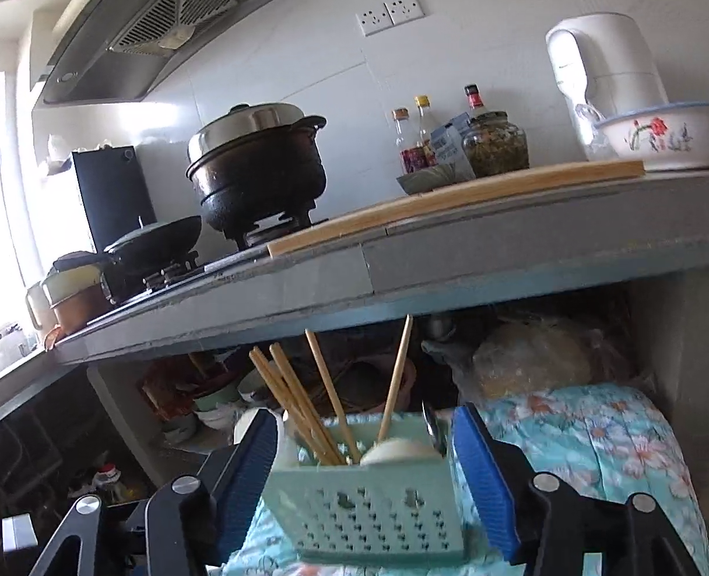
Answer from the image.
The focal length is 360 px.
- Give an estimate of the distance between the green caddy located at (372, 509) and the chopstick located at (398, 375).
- Approximately 119 millimetres.
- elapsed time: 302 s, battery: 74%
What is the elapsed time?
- The elapsed time is 302 s.
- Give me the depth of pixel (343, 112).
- Approximately 906 millimetres.
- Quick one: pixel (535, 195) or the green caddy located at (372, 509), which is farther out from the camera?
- Pixel (535, 195).
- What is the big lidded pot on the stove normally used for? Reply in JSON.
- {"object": "pot", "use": "cooking food"}
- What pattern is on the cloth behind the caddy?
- A floral print
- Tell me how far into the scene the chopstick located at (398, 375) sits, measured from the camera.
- Approximately 294 millimetres.
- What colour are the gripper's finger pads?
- The gripper's finger pads are blue.
